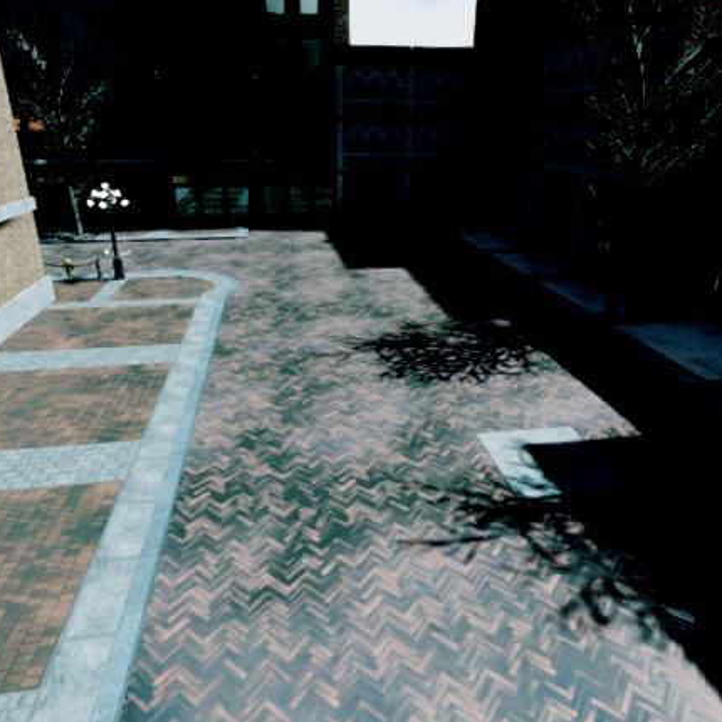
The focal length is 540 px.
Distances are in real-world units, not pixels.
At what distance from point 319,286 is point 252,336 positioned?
5.63 metres

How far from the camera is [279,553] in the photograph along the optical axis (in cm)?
803

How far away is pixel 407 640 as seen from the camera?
6.74 meters

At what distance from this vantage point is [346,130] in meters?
29.7

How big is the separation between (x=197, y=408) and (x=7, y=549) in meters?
4.55

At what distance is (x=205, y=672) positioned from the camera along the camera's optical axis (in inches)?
250

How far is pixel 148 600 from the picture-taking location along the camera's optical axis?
23.6ft

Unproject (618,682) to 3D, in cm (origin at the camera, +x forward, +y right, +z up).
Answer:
(629, 290, -361)

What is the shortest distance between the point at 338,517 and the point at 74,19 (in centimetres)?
3408

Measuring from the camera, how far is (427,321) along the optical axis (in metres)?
17.2

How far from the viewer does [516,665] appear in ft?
21.2

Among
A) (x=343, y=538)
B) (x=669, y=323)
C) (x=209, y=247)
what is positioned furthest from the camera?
(x=209, y=247)

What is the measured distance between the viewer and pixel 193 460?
10.1m

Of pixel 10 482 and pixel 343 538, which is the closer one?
pixel 343 538

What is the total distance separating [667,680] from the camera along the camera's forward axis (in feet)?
20.7

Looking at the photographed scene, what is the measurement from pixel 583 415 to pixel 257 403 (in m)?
7.16

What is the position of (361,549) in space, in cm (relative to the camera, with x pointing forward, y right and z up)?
(810, 1, -277)

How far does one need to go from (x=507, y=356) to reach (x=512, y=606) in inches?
331

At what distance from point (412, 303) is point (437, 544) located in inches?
464

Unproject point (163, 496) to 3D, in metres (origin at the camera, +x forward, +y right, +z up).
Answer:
(8.94, -3.25, -2.20)

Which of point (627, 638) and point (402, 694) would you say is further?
point (627, 638)

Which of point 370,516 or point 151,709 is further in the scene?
point 370,516

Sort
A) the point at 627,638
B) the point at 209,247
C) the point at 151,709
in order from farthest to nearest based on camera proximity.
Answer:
1. the point at 209,247
2. the point at 627,638
3. the point at 151,709
